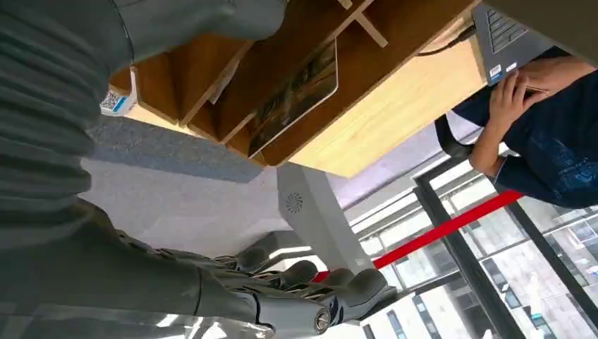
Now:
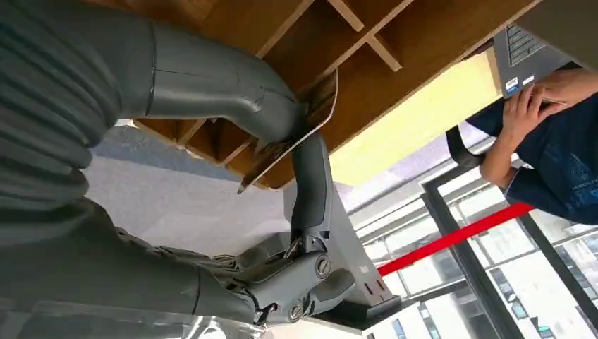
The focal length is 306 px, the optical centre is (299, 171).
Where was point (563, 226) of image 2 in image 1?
[551, 215]
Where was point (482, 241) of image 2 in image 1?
[475, 233]
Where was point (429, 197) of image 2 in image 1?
[421, 191]
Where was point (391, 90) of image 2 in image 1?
[379, 65]
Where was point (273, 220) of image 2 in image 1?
[268, 219]
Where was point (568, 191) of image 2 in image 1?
[554, 176]
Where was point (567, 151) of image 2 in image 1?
[551, 138]
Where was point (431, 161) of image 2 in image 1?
[422, 155]
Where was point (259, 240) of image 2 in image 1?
[255, 239]
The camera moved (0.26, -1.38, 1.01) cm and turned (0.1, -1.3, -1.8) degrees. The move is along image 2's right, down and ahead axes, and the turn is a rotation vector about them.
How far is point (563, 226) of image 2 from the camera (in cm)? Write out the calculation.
Match in image 1: (551, 215)
Lens distortion: small
Without the rotation = (551, 215) rotated by (-0.1, 1.3, 1.8) degrees = (561, 225)
Disparity in x = 561 - 563 = -2 px, too small to triangulate
Estimated depth ≈ 253.0 cm
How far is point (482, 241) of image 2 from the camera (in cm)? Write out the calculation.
Match in image 1: (475, 233)
Lens distortion: small
Without the rotation = (475, 233) rotated by (-0.1, 1.3, 1.8) degrees = (482, 240)
Disparity in y = 240 - 241 = -1 px, too small to triangulate
Estimated depth ≈ 289.4 cm
